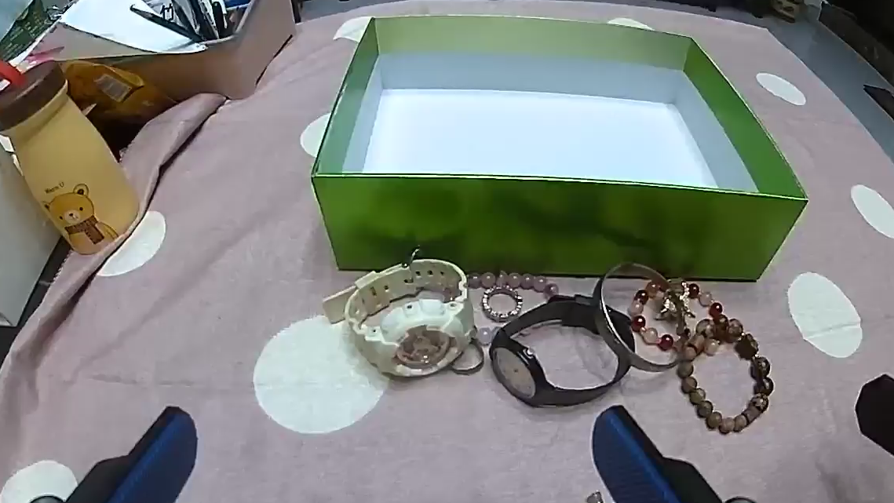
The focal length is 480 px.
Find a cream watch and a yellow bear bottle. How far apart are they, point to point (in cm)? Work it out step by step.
Cream watch: at (407, 335), depth: about 21.6 cm
Yellow bear bottle: at (71, 172), depth: about 27.5 cm
Gap across the image: about 24.8 cm
Depth gap = 27.5 - 21.6 = 5.9 cm
Total distance = sqrt(gap across the image^2 + depth gap^2) = sqrt(24.8^2 + 5.9^2) = 25.5 cm
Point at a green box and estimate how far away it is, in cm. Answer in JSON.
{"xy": [447, 105], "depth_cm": 38.4}
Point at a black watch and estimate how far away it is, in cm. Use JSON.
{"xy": [512, 360], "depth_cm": 21.5}
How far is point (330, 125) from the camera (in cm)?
25.8
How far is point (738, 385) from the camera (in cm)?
21.1
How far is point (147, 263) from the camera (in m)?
0.307
